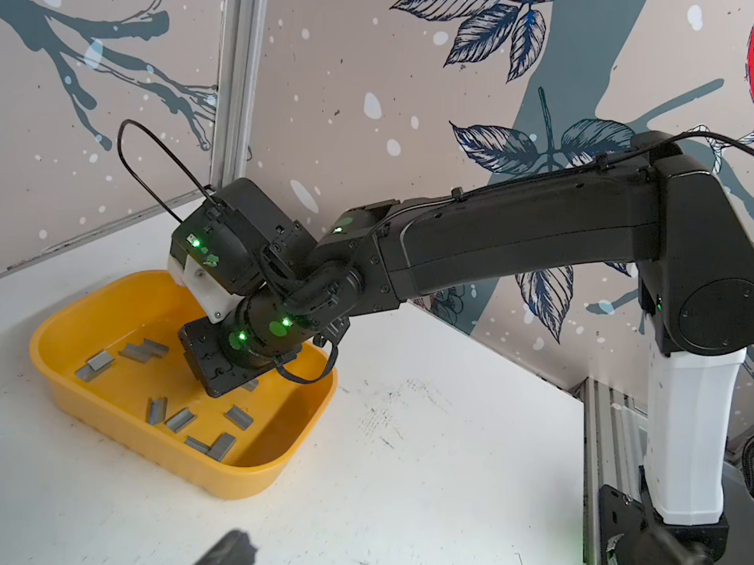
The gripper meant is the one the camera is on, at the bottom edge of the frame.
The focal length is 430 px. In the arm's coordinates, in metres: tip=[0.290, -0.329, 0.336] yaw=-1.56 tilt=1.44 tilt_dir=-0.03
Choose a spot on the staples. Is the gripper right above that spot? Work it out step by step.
Staples: pixel (178, 418)
Spot straight below the gripper: below the image
Gap right in the image ≈ -0.158 m
Gap up in the image ≈ 0.240 m
Image right, in the arm's axes = (cos(yaw), sin(yaw)) = (cos(-1.56), sin(-1.56)) = (0.011, -1.000)
Image up, in the arm's axes = (-sin(yaw), cos(yaw)) = (1.000, 0.011)
Move = gap right · image right + gap up · image up = -0.158 · (0.011, -1.000) + 0.240 · (1.000, 0.011) = (0.238, 0.161) m
Goal = tip + move = (0.290, -0.329) + (0.238, 0.161) = (0.528, -0.168) m
Length of the move = √(0.238² + 0.161²) = 0.287 m
Lined up (within 0.02 m)? 0.287 ≥ 0.02, so no
